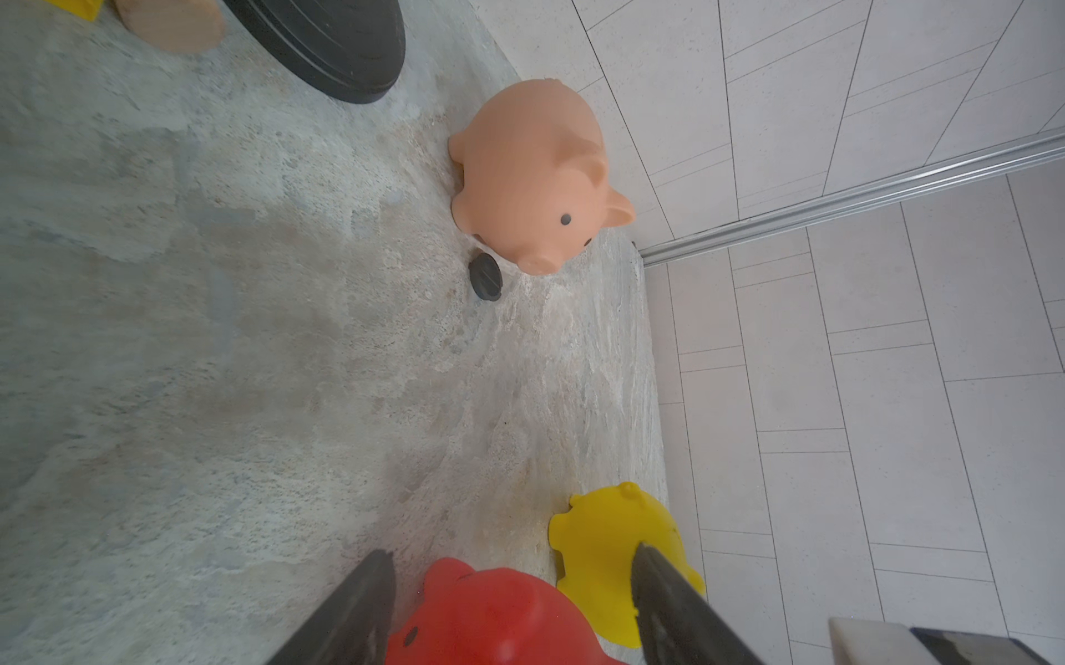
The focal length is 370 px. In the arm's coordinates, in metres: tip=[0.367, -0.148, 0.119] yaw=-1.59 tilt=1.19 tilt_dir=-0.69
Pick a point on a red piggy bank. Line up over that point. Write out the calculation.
Red piggy bank: at (490, 617)
Going straight down, the gripper lands at: (295, 536)
Offset right in the picture ≈ 0.045 m
Offset up in the picture ≈ -0.027 m
Picture right, in the arm's axes = (cos(yaw), sin(yaw)) = (cos(-1.59), sin(-1.59)) = (-0.019, -1.000)
Picture up, in the arm's axes = (-sin(yaw), cos(yaw)) = (1.000, -0.019)
Move = offset right × picture right + offset up × picture up = 0.045 × (-0.019, -1.000) + (-0.027) × (1.000, -0.019) = (-0.028, -0.044) m
Target = tip + move = (0.367, -0.148) + (-0.028, -0.044) = (0.339, -0.192) m
Distance to move = √((-0.028)² + (-0.044)²) = 0.052 m
Lined up already (within 0.02 m)? 0.052 ≥ 0.02, so no
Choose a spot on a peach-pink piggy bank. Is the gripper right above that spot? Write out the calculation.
Peach-pink piggy bank: at (538, 199)
Going straight down, the gripper lands at: (295, 536)
Offset right in the picture ≈ 0.072 m
Offset up in the picture ≈ 0.171 m
Picture right, in the arm's axes = (cos(yaw), sin(yaw)) = (cos(-1.59), sin(-1.59)) = (-0.019, -1.000)
Picture up, in the arm's axes = (-sin(yaw), cos(yaw)) = (1.000, -0.019)
Move = offset right × picture right + offset up × picture up = 0.072 × (-0.019, -1.000) + 0.171 × (1.000, -0.019) = (0.170, -0.075) m
Target = tip + move = (0.367, -0.148) + (0.170, -0.075) = (0.537, -0.223) m
Distance to move = √(0.170² + (-0.075)²) = 0.186 m
Lined up (within 0.02 m)? 0.186 ≥ 0.02, so no
